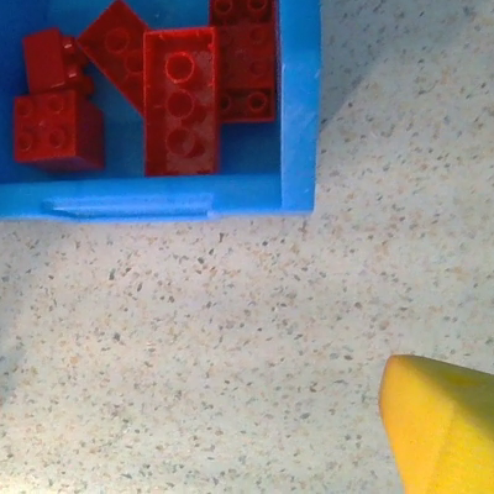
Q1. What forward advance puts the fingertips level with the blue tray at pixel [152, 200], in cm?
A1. I'd say 11.1cm.

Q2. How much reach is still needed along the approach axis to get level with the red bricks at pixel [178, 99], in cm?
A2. That'd be 15.0cm.

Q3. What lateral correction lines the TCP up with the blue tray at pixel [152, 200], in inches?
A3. 0.5in to the left, more or less.

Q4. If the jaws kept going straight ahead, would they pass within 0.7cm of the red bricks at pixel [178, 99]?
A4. no

